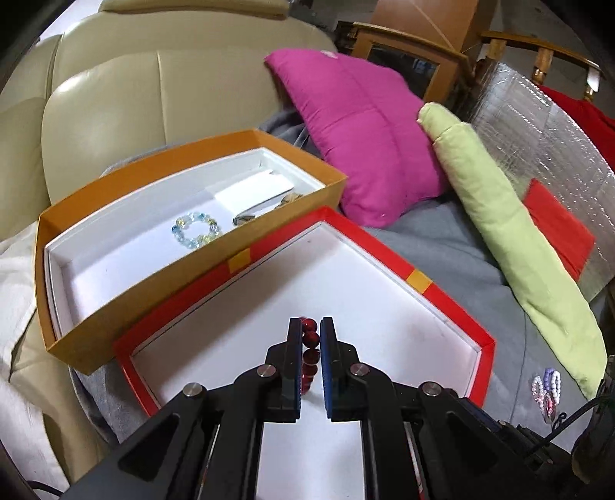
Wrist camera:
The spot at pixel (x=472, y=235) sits 38 centimeters from the camera.
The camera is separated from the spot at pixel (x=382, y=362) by 19 centimeters.
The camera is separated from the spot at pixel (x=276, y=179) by 33 centimeters.
